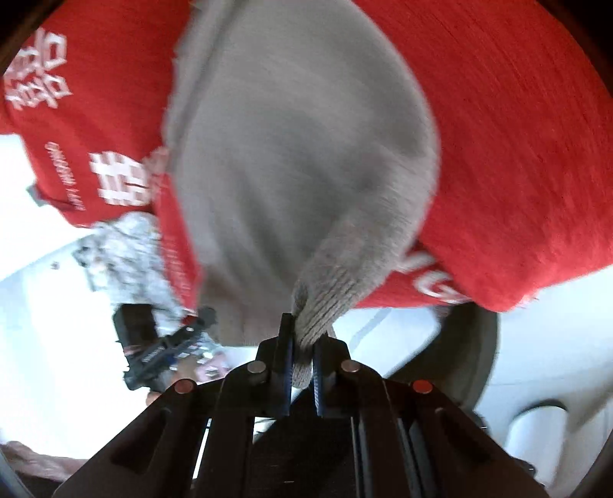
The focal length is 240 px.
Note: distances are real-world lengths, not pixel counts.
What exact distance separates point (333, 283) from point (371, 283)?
1.6 cm

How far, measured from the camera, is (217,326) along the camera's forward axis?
0.257 m

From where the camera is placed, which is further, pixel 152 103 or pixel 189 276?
pixel 189 276

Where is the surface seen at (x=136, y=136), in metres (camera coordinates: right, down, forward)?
(-0.444, -0.334, 0.456)

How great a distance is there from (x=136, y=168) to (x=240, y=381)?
805 millimetres

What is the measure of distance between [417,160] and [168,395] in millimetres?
130

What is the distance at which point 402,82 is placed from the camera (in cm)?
7.4

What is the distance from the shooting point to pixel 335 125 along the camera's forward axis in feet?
0.357

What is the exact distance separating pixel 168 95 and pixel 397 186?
0.594 metres

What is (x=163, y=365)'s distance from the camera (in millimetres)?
243

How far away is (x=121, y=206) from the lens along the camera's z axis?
0.773m

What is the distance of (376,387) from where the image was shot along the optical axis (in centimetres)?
6.7

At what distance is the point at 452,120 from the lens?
0.074 metres

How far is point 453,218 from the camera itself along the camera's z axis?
0.322 feet

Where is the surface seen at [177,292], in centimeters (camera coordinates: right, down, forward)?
(-52.0, 13.4, 89.3)

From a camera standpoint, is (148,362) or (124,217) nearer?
(148,362)

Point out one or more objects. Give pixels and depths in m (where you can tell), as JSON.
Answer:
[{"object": "red cloth", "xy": [517, 160]}, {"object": "pale patterned cloth", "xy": [126, 252], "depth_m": 0.847}]

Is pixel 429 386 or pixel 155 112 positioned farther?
pixel 155 112
